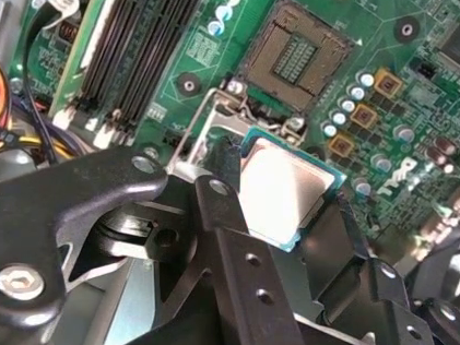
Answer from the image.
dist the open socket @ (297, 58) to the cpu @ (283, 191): 0.088 meters
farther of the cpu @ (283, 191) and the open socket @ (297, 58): the open socket
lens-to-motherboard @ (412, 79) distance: 0.212 meters
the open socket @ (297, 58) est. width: 0.040 meters
